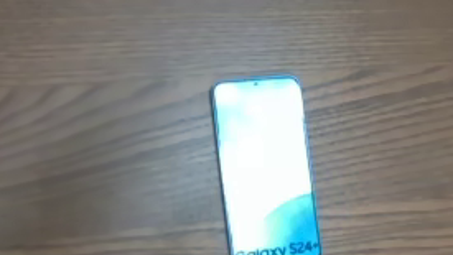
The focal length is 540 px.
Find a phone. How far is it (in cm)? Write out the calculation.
Pixel: (257, 104)
Edge pixels: (222, 178), (308, 167)
Apparent span = √((308 − 222)² + (178 − 167)²) = 87 px
Real span ≈ 7.3 cm
Depth = focal length × real span ÷ apparent span = 540 × 7.3 ÷ 87 = 45.3 cm
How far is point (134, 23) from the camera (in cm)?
44.0
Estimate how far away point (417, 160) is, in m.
0.483
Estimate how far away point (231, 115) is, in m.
0.442
